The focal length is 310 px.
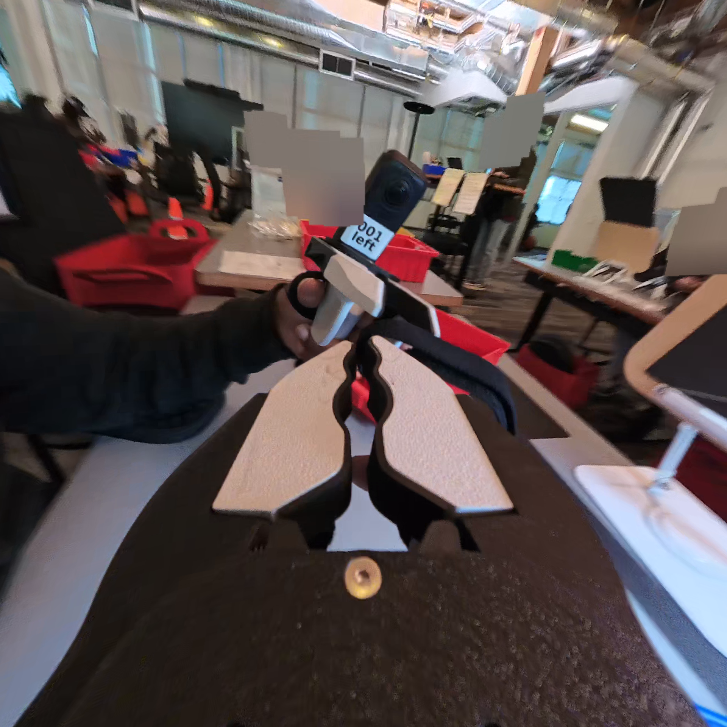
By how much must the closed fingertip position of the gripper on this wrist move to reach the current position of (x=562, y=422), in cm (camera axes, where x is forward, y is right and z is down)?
(41.0, 36.1, 11.6)

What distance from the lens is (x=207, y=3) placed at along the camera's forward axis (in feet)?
13.785

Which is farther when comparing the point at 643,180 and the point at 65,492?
the point at 643,180

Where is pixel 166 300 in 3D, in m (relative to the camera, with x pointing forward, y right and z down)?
(0.774, -0.499, -0.161)

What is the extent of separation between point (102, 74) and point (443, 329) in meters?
7.374

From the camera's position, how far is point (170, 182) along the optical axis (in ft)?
12.731

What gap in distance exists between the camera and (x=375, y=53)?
4805mm

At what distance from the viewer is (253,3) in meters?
4.072

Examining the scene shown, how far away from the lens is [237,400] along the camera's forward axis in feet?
1.514

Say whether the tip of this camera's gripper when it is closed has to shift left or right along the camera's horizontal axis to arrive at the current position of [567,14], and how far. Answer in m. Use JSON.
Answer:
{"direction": "right", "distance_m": 2.003}

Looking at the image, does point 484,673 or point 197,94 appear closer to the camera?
point 484,673

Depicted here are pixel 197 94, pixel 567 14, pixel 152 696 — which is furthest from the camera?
pixel 197 94

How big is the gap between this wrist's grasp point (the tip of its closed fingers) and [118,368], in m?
0.323

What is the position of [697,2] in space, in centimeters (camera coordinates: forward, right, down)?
(310.9, 340.6, -368.3)

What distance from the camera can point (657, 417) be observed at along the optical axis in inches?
65.78

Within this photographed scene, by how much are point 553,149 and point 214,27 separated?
5.565 m

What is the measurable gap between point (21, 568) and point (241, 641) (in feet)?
1.185

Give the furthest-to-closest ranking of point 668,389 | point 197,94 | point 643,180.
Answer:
point 197,94, point 643,180, point 668,389

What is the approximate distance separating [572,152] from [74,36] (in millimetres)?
7718

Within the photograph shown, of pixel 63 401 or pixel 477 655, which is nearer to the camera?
pixel 477 655

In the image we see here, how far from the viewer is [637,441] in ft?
5.780

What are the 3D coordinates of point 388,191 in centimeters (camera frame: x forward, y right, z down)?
(24.5, 2.0, -13.8)

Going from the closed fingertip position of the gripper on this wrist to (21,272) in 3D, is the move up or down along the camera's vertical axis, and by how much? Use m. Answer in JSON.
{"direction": "up", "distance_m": 0.202}

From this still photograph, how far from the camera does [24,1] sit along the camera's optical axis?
4.177m

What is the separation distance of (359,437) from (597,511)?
0.323 m

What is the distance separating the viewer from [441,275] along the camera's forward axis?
4.098 m

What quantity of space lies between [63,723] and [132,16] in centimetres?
755.8
